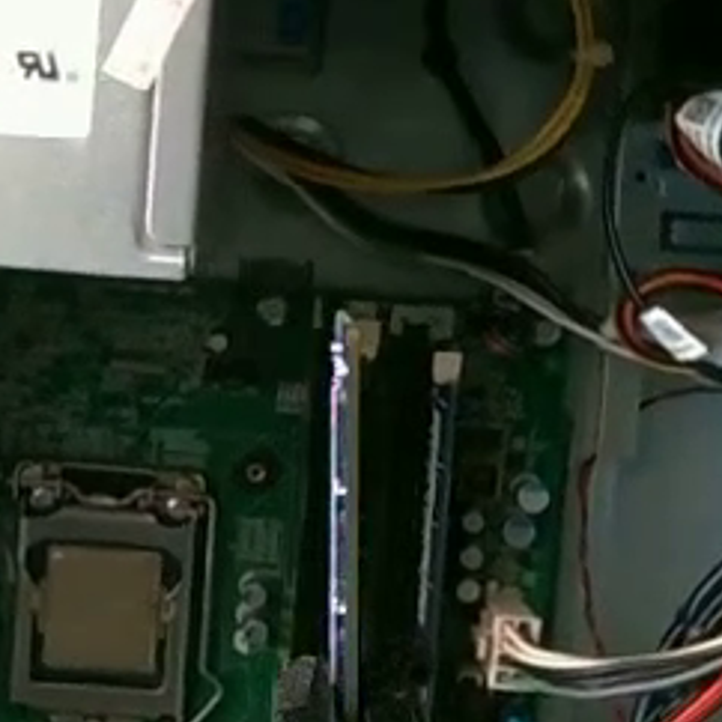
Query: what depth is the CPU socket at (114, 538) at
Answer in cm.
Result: 30.9 centimeters
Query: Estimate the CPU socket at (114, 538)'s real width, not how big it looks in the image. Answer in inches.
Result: 1.9 inches
